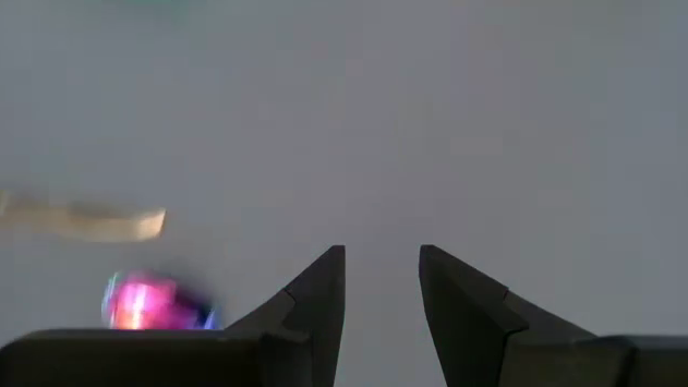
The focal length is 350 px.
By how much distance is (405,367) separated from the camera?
21.4 centimetres

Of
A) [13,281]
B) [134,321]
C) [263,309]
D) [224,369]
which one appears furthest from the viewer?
[13,281]

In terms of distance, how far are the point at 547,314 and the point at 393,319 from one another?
0.164 metres

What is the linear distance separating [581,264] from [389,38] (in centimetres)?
19.2

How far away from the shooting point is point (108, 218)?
22.6cm

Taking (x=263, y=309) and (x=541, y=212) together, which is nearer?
(x=263, y=309)

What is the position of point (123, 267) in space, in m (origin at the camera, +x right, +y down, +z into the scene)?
(-0.139, 0.047, 0.222)

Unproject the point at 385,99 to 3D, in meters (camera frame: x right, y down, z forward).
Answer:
(0.027, -0.062, 0.232)

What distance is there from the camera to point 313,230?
22.4 centimetres

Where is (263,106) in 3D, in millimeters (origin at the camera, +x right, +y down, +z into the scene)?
(-53, -57, 233)

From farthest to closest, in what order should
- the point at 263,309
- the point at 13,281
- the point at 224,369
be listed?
the point at 13,281, the point at 263,309, the point at 224,369

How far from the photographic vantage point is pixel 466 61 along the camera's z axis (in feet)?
0.770

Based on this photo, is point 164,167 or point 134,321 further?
point 164,167

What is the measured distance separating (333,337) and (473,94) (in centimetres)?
20.3

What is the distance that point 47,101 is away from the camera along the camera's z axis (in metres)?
0.235

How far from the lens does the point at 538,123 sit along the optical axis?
0.753 ft

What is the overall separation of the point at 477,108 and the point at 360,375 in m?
0.185

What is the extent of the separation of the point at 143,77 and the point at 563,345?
268mm

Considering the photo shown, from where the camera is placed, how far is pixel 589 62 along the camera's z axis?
234 millimetres

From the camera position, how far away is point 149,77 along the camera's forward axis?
0.236m

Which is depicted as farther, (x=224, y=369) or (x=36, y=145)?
(x=36, y=145)

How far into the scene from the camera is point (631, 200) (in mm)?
223
